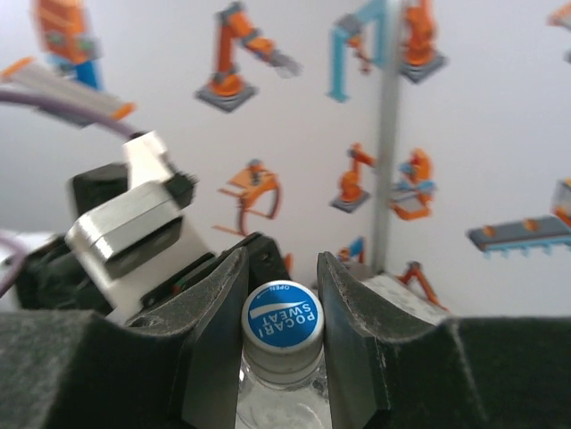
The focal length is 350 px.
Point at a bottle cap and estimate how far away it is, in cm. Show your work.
Location: (282, 312)
Edge pixels: (282, 281), (282, 384)
Apparent span = 384 - 281 = 103 px
Physical span: about 3.5 cm
Distance from the camera = focal length * physical span / apparent span = 350 * 3.5 / 103 = 11.9 cm
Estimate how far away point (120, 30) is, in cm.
58.4
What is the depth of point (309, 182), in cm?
85.0
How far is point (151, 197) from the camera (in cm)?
16.2
